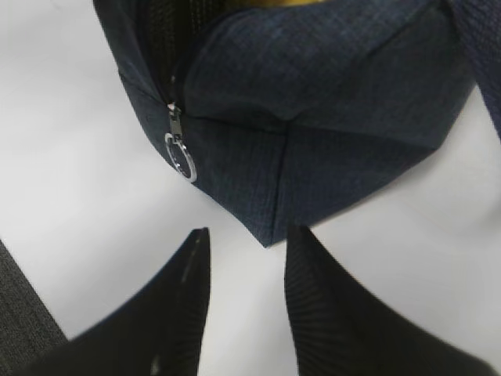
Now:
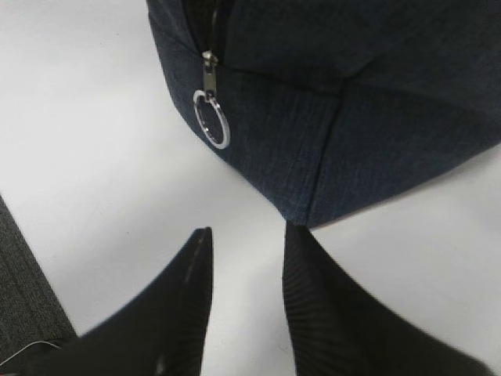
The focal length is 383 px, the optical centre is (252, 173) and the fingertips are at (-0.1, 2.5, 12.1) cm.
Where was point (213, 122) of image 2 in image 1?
[182, 160]
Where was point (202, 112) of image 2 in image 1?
[173, 150]
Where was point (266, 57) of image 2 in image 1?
[219, 108]
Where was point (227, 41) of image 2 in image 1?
[186, 96]
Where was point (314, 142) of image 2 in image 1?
[269, 171]
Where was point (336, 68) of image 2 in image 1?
[278, 113]
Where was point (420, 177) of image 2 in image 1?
[364, 191]
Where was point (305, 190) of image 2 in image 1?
[267, 211]
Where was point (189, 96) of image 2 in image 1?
[161, 137]
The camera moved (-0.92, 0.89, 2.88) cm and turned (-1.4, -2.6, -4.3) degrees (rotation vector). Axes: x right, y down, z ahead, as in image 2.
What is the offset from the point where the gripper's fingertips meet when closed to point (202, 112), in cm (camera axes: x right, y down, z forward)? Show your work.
In image 1: (173, 150)
Lens distortion: small
Without the rotation = (173, 150) rotated by (1.4, 2.6, 4.3) degrees = (193, 136)
Shift in y = 136 - 112 = 24 px
Pixels from centre = 136 - 173 = -37 px
Depth = (focal length × move down - pixels from centre × move ahead) / shift = (383 × 0.89 - (-37) × 2.88) / 24 = (340.87 - (-106.56)) / 24 = 447.43 / 24 = 18.6 cm
Right of the camera = (x - centre x) × depth / focal length = (202 - 252) × 18.6 / 383 = -2.4 cm
Down from the camera = (y - centre y) × depth / focal length = (112 - 173) × 18.6 / 383 = -3.0 cm
From the fingertips = (right, down, depth) - fingertips = (-2.4, -3.0, 18.6) - (-0.1, 2.5, 12.1) = (-2.3, -5.5, 6.5) cm
Is that point where the fingertips would close? no
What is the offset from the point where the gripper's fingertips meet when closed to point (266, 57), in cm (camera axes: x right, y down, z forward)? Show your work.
In image 1: (219, 108)
Lens distortion: small
Without the rotation = (219, 108) rotated by (1.4, 2.6, 4.3) degrees = (242, 97)
Shift in y = 97 - 57 = 40 px
Pixels from centre = 97 - 173 = -76 px
Depth = (focal length × move down - pixels from centre × move ahead) / shift = (383 × 0.89 - (-76) × 2.88) / 40 = (340.87 - (-218.88)) / 40 = 559.75 / 40 = 14.0 cm
Right of the camera = (x - centre x) × depth / focal length = (266 - 252) × 14.0 / 383 = 0.5 cm
Down from the camera = (y - centre y) × depth / focal length = (57 - 173) × 14.0 / 383 = -4.2 cm
From the fingertips = (right, down, depth) - fingertips = (0.5, -4.2, 14.0) - (-0.1, 2.5, 12.1) = (0.6, -6.7, 1.9) cm
Is that point where the fingertips would close? no
